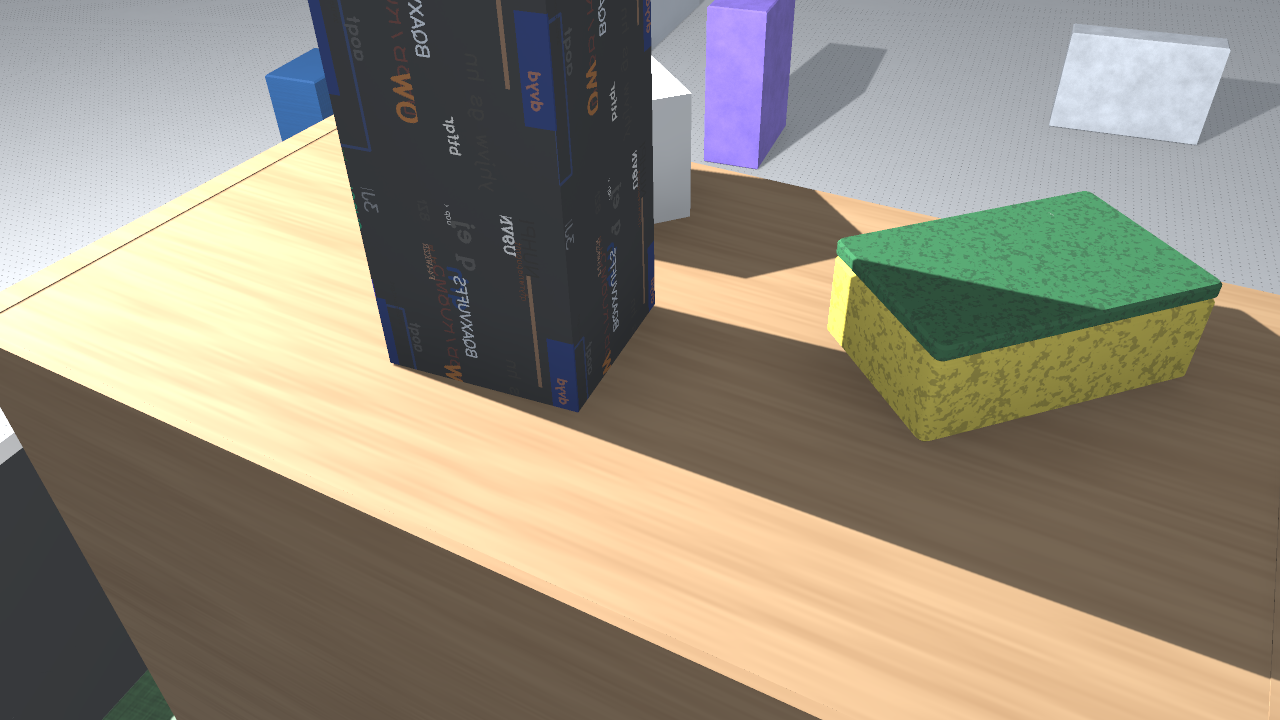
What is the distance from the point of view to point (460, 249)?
12.08 inches

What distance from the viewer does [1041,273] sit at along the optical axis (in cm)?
32.1

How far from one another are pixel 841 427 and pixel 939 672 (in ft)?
0.310

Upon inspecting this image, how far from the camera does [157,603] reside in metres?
0.447

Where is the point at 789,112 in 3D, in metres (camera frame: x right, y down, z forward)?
(0.496, -0.821, 3.205)

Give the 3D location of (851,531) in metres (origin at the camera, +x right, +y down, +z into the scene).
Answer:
(0.063, 0.051, 0.286)

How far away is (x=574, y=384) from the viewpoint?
1.058 ft

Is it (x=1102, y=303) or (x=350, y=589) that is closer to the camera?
(x=1102, y=303)

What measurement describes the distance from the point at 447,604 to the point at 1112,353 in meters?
0.229

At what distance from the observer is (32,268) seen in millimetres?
2531

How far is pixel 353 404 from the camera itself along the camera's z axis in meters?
0.337

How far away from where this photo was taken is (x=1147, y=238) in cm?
33.7

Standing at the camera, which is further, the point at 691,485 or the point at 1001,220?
the point at 1001,220

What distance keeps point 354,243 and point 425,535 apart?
18.0cm

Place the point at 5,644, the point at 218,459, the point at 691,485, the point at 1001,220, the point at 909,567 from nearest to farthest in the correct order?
the point at 909,567 → the point at 691,485 → the point at 218,459 → the point at 1001,220 → the point at 5,644

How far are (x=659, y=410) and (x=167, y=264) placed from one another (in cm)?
23.1

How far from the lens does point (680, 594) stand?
269 millimetres
